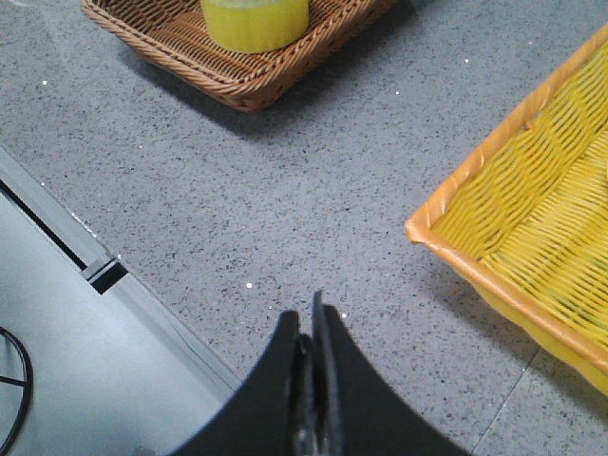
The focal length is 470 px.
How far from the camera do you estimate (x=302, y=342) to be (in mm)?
95

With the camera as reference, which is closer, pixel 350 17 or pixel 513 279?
pixel 513 279

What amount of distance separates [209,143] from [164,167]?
46 millimetres

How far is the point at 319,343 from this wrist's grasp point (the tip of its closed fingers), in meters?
0.023

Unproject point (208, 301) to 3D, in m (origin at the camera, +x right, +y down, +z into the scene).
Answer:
(-0.067, 0.061, 0.339)

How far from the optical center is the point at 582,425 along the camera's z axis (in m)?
0.275

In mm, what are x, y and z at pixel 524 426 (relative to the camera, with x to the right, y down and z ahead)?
(132, 123, 278)

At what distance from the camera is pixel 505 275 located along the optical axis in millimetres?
317

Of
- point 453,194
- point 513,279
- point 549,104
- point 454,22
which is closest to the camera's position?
point 453,194

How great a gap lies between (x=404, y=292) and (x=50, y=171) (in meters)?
0.325

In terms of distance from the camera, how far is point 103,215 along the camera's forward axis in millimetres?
391

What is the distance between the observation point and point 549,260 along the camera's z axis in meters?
0.321

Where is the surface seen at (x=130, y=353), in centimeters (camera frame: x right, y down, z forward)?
(-34.7, 27.9, 96.1)

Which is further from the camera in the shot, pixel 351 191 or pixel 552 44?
pixel 552 44

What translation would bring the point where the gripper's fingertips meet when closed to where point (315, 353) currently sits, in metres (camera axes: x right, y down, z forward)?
(0.000, -0.005, -0.023)

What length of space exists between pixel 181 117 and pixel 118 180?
0.089 m

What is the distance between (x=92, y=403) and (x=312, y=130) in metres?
0.810

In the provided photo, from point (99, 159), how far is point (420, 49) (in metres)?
0.337

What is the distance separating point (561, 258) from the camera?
12.66 inches

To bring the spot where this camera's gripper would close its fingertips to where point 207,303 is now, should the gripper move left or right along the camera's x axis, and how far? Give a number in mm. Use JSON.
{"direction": "left", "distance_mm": 70}

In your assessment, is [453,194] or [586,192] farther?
[586,192]

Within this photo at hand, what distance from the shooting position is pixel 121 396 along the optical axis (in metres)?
0.938

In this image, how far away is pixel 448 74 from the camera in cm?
46.5

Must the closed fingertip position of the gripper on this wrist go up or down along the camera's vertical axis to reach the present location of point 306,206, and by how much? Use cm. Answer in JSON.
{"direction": "up", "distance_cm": 4.0}

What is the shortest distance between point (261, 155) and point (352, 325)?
0.177 metres

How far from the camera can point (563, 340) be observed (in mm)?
225

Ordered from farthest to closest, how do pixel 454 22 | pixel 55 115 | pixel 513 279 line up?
pixel 454 22
pixel 55 115
pixel 513 279
